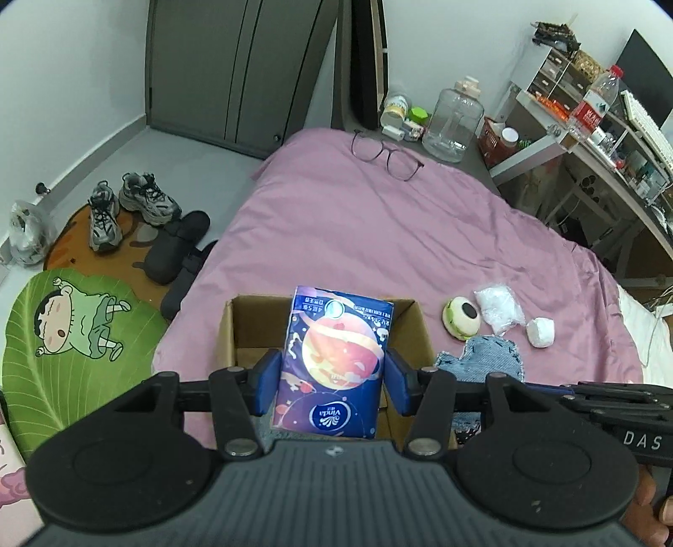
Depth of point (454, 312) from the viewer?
0.371 m
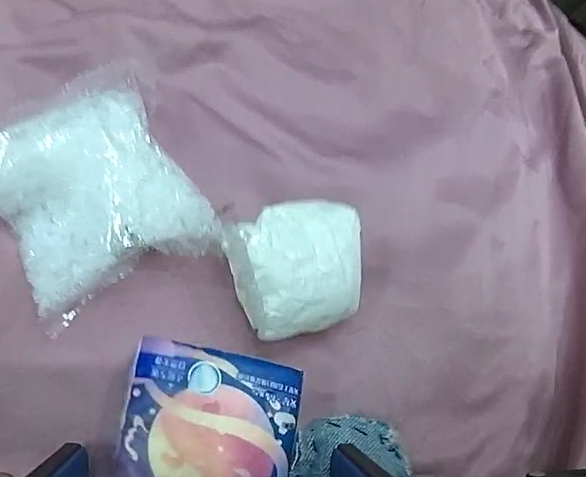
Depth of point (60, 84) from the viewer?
0.197 m
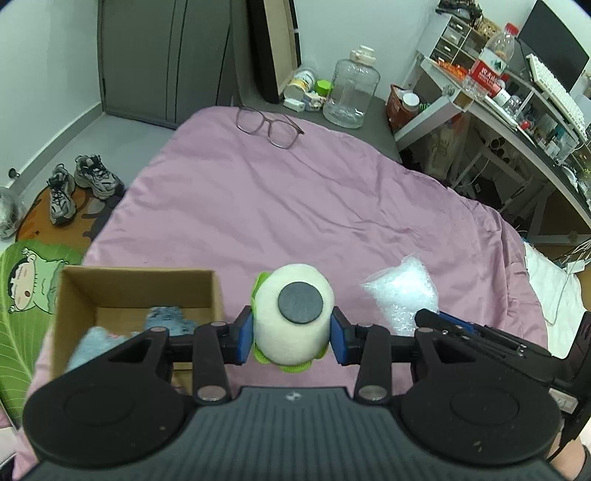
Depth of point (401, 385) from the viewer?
0.299 m
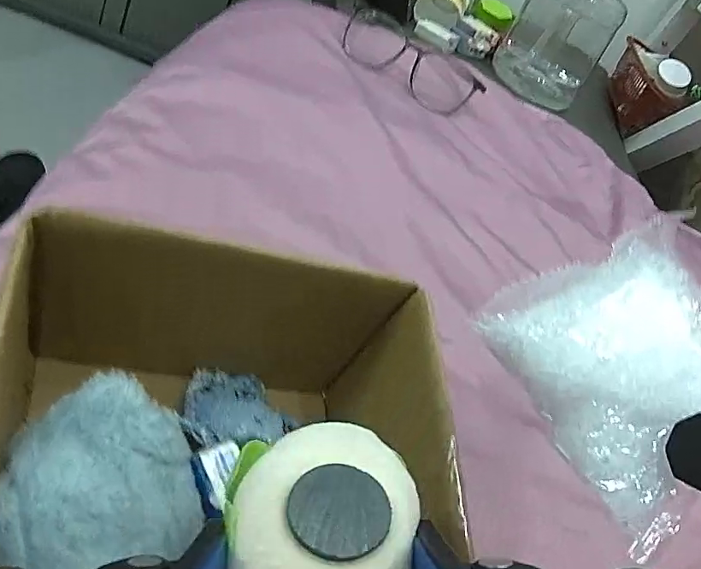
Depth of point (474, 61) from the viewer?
0.794 m
